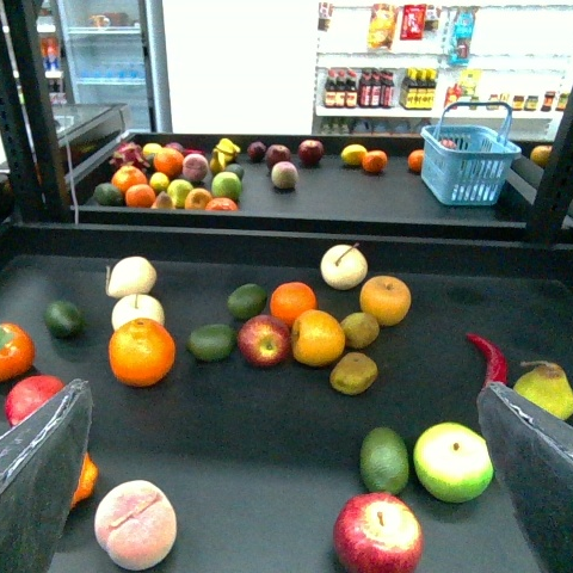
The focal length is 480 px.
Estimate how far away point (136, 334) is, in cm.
67.0
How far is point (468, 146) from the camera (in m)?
1.477
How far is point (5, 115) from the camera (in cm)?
93.8
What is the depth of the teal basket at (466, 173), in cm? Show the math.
Actual span ≈ 25.7 cm
Edges: (425, 153), (519, 153)
Span in pixels = 519 - 425 = 94 px
Distance = focal length * actual span / span in pixels = 480 * 25.7 / 94 = 131.2 cm
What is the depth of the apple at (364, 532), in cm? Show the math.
Actual span ≈ 8.2 cm
Edges: (333, 532), (421, 532)
Span in pixels = 421 - 333 = 88 px
Distance = focal length * actual span / span in pixels = 480 * 8.2 / 88 = 44.7 cm
